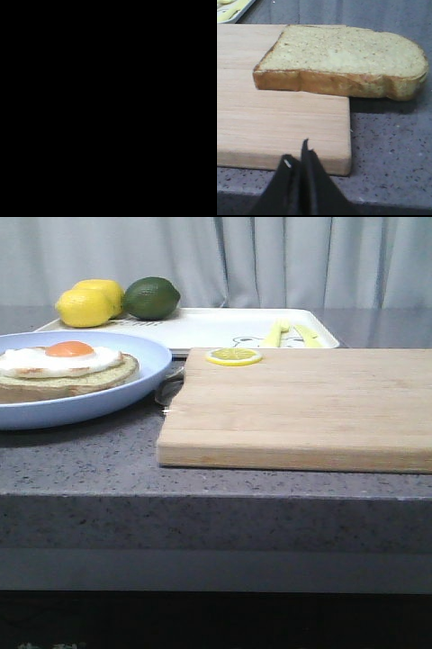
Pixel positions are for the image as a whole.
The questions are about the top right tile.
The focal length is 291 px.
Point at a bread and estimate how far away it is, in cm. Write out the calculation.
Location: (343, 60)
Edge pixels: (266, 55), (428, 67)
Size in pixels = sqrt((428 - 266)**2 + (67 - 55)**2) = 162 px
Real size ~ 13.9 cm
Depth = focal length * real size / size in pixels = 291 * 13.9 / 162 = 25.0 cm
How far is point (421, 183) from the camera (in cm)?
17.9
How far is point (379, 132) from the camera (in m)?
0.222
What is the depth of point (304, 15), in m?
0.473
